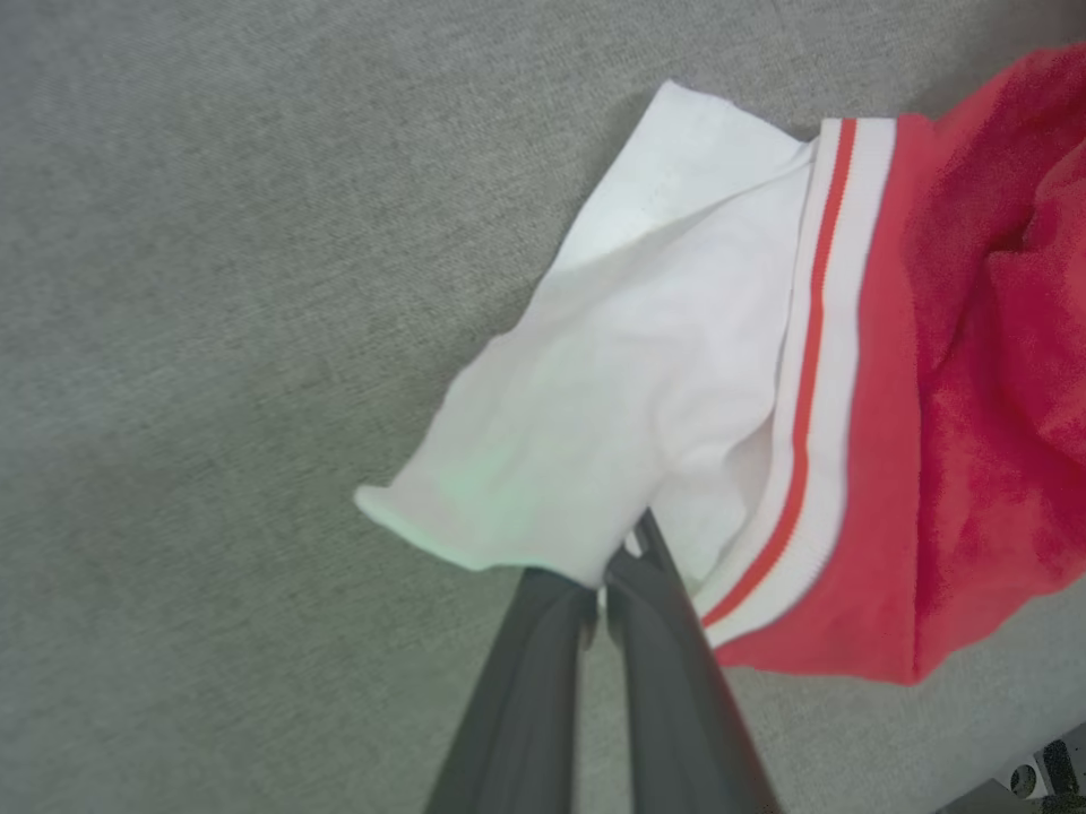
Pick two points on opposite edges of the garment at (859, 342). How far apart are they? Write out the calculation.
Real size ≈ 15.7 cm
Endpoints: (824, 123), (914, 680)
Apparent size = √((914 − 824)² + (680 − 123)²) = 564 px
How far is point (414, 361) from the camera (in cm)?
14.0
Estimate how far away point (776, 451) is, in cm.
14.2
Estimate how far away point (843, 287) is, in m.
0.146
